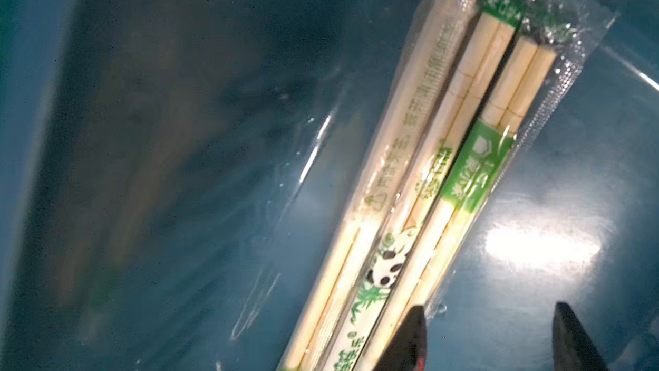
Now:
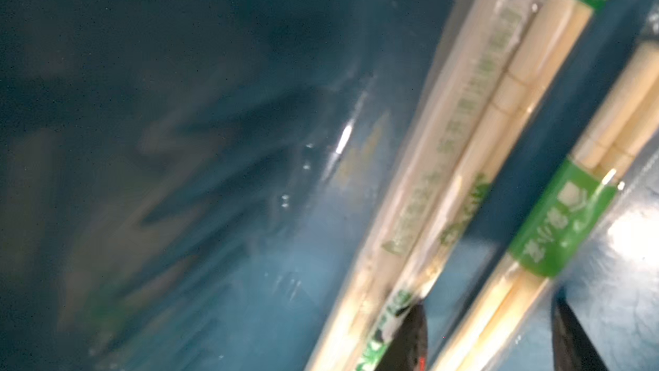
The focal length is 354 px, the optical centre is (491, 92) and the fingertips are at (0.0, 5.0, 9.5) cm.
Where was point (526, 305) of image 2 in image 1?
[460, 235]
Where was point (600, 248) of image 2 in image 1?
[520, 197]
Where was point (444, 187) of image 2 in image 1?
[414, 153]
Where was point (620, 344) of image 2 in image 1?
[547, 279]
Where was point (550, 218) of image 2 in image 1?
[468, 164]
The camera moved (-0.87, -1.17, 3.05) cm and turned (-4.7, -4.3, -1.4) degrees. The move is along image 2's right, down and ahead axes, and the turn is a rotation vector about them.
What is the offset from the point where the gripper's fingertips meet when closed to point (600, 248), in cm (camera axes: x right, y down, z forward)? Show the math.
In image 1: (520, 197)
Lens distortion: small
Corrected for the turn = (520, 197) rotated by (4.7, 4.3, 1.4) degrees = (544, 168)
Shift in y = 168 − 248 = -80 px
Pixels from centre = 168 − 92 = 76 px
Depth = (focal length × move down − pixels from centre × move ahead) ÷ shift = (354 × (-1.17) − 76 × 3.05) ÷ (-80) = (-414.18 − 231.8) ÷ (-80) = -645.98 ÷ (-80) = 8.1 cm
Right of the camera ≈ 2.5 cm
Down from the camera ≈ 3.3 cm
From the fingertips = (right, down, depth) − fingertips = (2.5, 3.3, 8.1) − (0.0, 5.0, 9.5) = (2.5, -1.7, -1.4) cm
Between the fingers? no
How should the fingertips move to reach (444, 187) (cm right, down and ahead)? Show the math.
In image 1: (414, 153)
Lens distortion: small
Corrected for the turn = (414, 153) rotated by (4.7, 4.3, 1.4) degrees = (441, 121)
Shift in y = 121 − 187 = -66 px
Pixels from centre = 121 − 92 = 29 px
Depth = (focal length × move down − pixels from centre × move ahead) ÷ shift = (354 × (-1.17) − 29 × 3.05) ÷ (-66) = (-414.18 − 88.45) ÷ (-66) = -502.63 ÷ (-66) = 7.6 cm
Right of the camera = (x − centre x) × depth ÷ focal length = (444 − 491) × 7.6 ÷ 354 = -1.0 cm
Down from the camera = (y − centre y) × depth ÷ focal length = (187 − 92) × 7.6 ÷ 354 = 2.0 cm
From the fingertips = (right, down, depth) − fingertips = (-1.0, 2.0, 7.6) − (0.0, 5.0, 9.5) = (-1.0, -3.0, -1.9) cm
Between the fingers? no
